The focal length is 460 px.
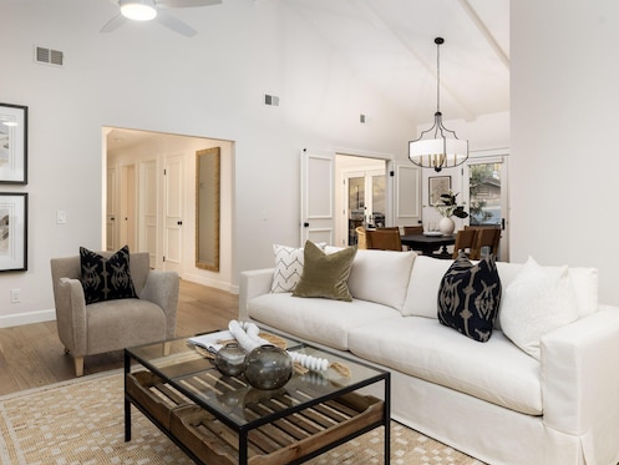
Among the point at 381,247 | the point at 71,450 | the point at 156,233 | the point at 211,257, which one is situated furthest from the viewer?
the point at 156,233

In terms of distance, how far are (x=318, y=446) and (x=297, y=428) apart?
18 cm

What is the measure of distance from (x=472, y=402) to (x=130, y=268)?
259 centimetres

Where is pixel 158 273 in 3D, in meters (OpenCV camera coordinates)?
(-1.15, 0.31, 3.43)

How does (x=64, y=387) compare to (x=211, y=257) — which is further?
(x=211, y=257)

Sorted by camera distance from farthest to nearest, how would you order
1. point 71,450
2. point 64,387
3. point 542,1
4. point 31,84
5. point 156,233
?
point 156,233 → point 31,84 → point 542,1 → point 64,387 → point 71,450

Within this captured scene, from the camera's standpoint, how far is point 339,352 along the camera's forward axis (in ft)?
8.93

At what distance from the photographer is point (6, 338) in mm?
3769

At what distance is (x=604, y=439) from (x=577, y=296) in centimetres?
63

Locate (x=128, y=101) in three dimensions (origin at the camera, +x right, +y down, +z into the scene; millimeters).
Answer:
(-1951, -1412, 4856)

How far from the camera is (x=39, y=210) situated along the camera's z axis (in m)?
4.29

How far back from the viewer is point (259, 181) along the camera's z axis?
6210 millimetres

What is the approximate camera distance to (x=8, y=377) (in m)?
2.93

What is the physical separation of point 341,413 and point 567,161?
2.51m

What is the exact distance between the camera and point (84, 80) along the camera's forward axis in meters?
4.54

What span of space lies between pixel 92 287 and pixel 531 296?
9.12 ft

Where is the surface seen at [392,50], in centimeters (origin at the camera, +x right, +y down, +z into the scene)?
(121, -265, 682)

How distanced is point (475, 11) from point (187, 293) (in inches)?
196

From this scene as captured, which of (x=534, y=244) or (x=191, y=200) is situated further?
(x=191, y=200)

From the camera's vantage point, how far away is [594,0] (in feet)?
10.5

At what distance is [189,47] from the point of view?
5.33 m

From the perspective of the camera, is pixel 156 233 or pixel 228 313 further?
pixel 156 233

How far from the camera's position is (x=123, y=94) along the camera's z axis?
481cm
